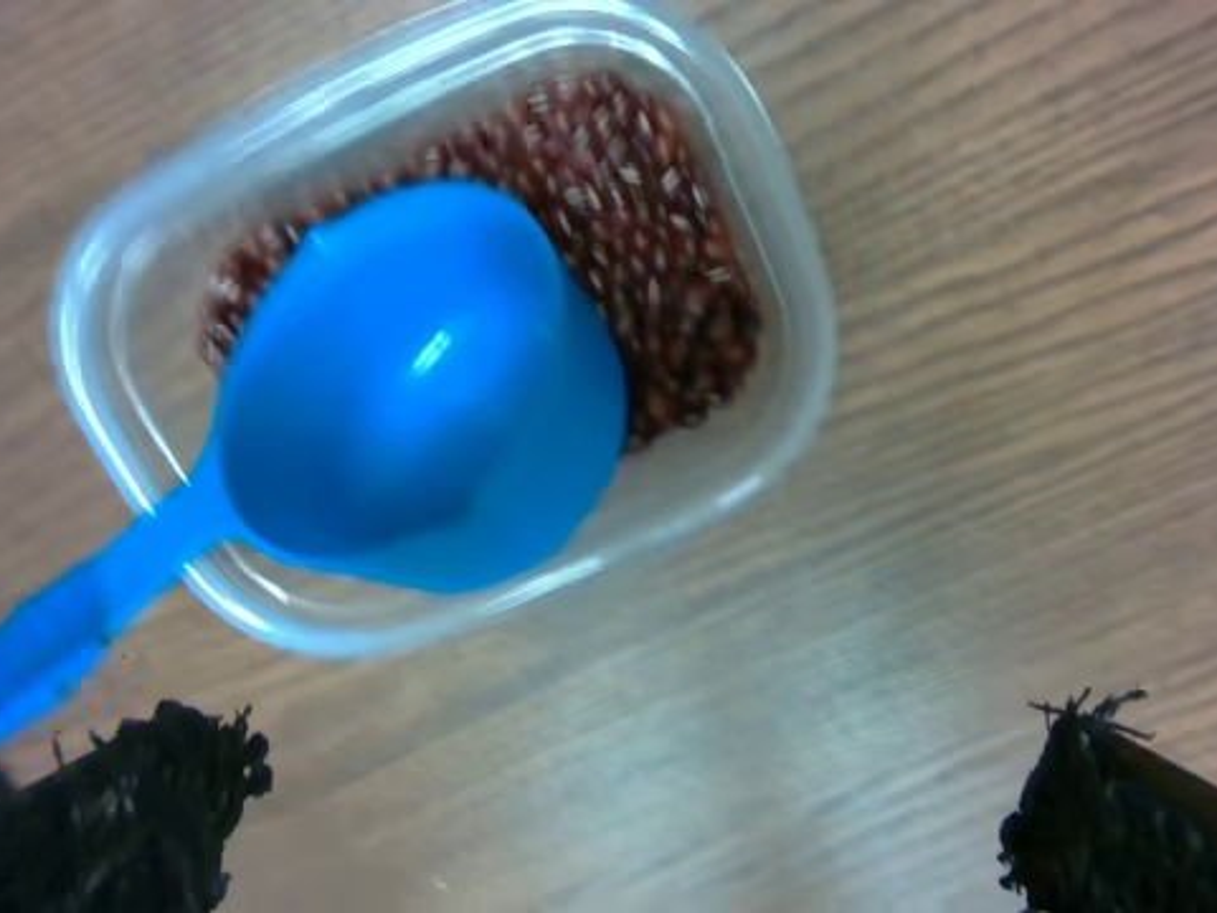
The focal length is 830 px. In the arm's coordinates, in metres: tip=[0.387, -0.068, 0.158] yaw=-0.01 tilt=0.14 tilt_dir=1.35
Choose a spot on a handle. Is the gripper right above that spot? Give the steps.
Handle: at (31, 660)
Spot straight below the gripper: (631, 469)
Error right in the image ≈ -0.130 m
Error up in the image ≈ -0.033 m
Image right, in the arm's axes = (cos(yaw), sin(yaw)) = (cos(-0.01), sin(-0.01)) = (1.000, -0.010)
Image up, in the arm's axes = (-sin(yaw), cos(yaw)) = (0.010, 1.000)
Move = error right × image right + error up × image up = -0.130 × (1.000, -0.010) + (-0.033) × (0.010, 1.000) = (-0.130, -0.032) m
Goal = tip + move = (0.387, -0.068) + (-0.130, -0.032) = (0.257, -0.100) m
Distance to move = √((-0.130)² + (-0.032)²) = 0.134 m
Lined up (within 0.02 m)? 0.134 ≥ 0.02, so no
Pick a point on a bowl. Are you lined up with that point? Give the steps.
Bowl: at (437, 72)
Spot straight below the gripper: (631, 469)
Error right in the image ≈ -0.039 m
Error up in the image ≈ 0.086 m
Image right, in the arm's axes = (cos(yaw), sin(yaw)) = (cos(-0.01), sin(-0.01)) = (1.000, -0.010)
Image up, in the arm's axes = (-sin(yaw), cos(yaw)) = (0.010, 1.000)
Move = error right × image right + error up × image up = -0.039 × (1.000, -0.010) + 0.086 × (0.010, 1.000) = (-0.038, 0.086) m
Goal = tip + move = (0.387, -0.068) + (-0.038, 0.086) = (0.349, 0.018) m
Distance to move = √((-0.038)² + 0.086²) = 0.094 m
Lined up (within 0.02 m)? 0.094 ≥ 0.02, so no
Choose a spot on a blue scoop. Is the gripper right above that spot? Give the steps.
Blue scoop: at (409, 457)
Spot straight below the gripper: (631, 469)
Error right in the image ≈ -0.054 m
Error up in the image ≈ 0.001 m
Image right, in the arm's axes = (cos(yaw), sin(yaw)) = (cos(-0.01), sin(-0.01)) = (1.000, -0.010)
Image up, in the arm's axes = (-sin(yaw), cos(yaw)) = (0.010, 1.000)
Move = error right × image right + error up × image up = -0.054 × (1.000, -0.010) + 0.001 × (0.010, 1.000) = (-0.054, 0.002) m
Goal = tip + move = (0.387, -0.068) + (-0.054, 0.002) = (0.333, -0.066) m
Distance to move = √((-0.054)² + 0.002²) = 0.054 m
Lined up (within 0.02 m)? 0.054 ≥ 0.02, so no
